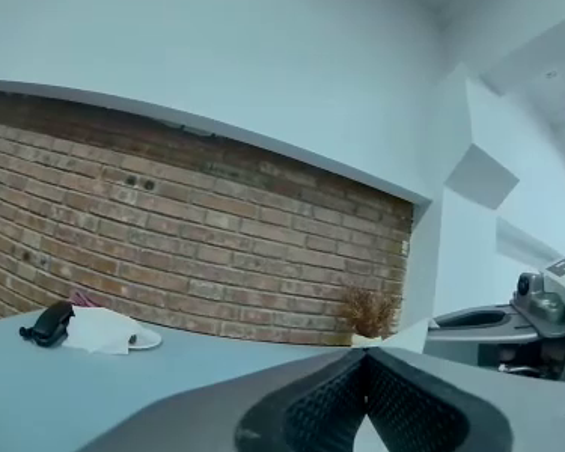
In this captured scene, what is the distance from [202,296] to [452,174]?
41.84 inches

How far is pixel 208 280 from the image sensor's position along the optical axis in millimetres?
781

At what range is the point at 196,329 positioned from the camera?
2.455ft

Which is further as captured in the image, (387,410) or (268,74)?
(268,74)

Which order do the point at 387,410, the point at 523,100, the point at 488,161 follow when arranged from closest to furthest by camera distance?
the point at 387,410, the point at 488,161, the point at 523,100

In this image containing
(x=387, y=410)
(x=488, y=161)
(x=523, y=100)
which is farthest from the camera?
(x=523, y=100)

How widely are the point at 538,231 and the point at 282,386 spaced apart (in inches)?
76.88

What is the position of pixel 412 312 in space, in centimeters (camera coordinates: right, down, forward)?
(51.6, 36.6, 79.0)

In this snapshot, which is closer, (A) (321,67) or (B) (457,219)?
(B) (457,219)

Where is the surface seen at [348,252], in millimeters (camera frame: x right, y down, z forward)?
(258, 105, 872)

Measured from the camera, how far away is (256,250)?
821 mm

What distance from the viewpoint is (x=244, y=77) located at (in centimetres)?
77.2

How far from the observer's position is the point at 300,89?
0.800m

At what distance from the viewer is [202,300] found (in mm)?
767

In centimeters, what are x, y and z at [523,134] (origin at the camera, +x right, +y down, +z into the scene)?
(184.2, -80.8, 108.9)

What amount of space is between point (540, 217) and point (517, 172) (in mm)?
823

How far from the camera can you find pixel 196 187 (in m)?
0.825

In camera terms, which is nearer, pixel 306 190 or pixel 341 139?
pixel 341 139

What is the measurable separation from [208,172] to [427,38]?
1525mm

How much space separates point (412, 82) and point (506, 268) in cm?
135.5

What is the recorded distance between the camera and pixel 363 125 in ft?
2.703

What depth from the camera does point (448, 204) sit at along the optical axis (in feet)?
2.522

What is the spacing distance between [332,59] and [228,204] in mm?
732
